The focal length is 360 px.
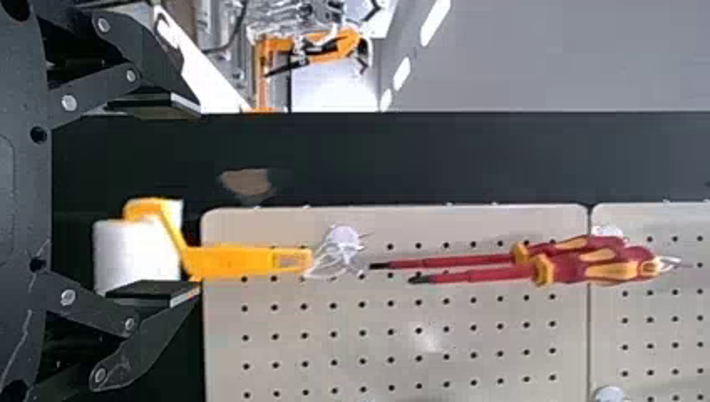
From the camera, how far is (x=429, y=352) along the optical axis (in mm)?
371

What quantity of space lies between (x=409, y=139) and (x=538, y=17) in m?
3.79

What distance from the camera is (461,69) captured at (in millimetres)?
3901

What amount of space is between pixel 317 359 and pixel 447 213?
0.20 metres

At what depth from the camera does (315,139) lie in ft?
1.31

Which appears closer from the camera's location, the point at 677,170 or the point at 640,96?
the point at 677,170

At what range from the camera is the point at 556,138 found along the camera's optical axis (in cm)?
41.5

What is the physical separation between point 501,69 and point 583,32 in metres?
0.75

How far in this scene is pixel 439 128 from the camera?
0.41 m

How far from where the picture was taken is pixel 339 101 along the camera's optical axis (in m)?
5.09

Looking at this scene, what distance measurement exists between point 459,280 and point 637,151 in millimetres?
316

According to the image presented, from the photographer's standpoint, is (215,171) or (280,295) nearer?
(280,295)

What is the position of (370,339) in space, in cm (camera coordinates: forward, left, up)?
(36.6, -1.6, -14.1)

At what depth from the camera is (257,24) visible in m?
4.37

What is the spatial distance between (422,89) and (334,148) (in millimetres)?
4353

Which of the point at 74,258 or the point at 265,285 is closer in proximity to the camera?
the point at 265,285

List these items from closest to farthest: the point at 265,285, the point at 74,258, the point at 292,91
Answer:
1. the point at 265,285
2. the point at 74,258
3. the point at 292,91

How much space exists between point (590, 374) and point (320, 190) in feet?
1.16

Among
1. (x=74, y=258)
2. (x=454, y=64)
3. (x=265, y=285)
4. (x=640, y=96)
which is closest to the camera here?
(x=265, y=285)

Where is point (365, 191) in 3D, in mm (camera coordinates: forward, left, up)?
(402, -12, 9)

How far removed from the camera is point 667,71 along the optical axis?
3268mm

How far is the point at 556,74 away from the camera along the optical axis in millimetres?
3384

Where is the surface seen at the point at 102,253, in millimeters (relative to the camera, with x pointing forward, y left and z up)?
(257, 181, -39)
